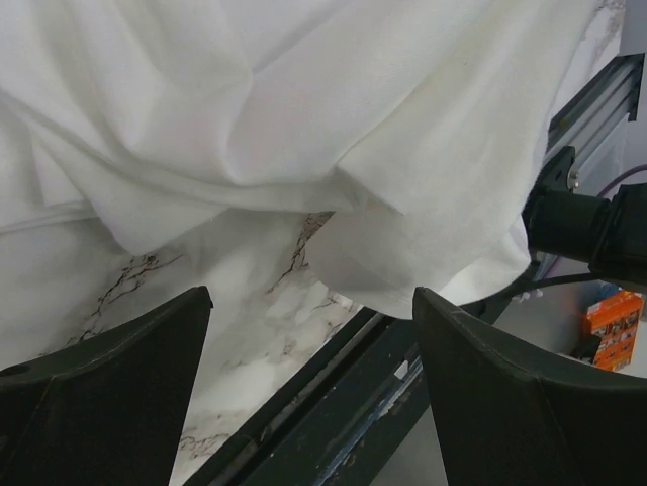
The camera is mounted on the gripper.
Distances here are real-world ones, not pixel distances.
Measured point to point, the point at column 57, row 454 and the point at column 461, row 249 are 5 inches apart.
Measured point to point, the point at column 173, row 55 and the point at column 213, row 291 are 4 inches apart.
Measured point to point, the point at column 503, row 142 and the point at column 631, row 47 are 22 inches apart.
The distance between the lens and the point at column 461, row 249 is 6 inches.
